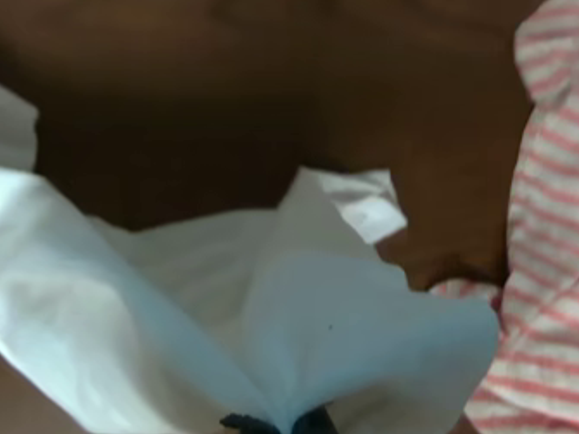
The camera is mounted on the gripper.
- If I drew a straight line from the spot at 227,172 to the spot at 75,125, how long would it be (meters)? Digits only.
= 0.13
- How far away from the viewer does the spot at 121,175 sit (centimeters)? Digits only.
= 45
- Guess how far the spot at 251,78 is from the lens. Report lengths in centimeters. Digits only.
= 47
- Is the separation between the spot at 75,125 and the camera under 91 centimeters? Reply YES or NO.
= YES
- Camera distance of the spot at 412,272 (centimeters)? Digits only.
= 46
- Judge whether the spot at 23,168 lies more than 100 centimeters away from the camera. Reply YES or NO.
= NO
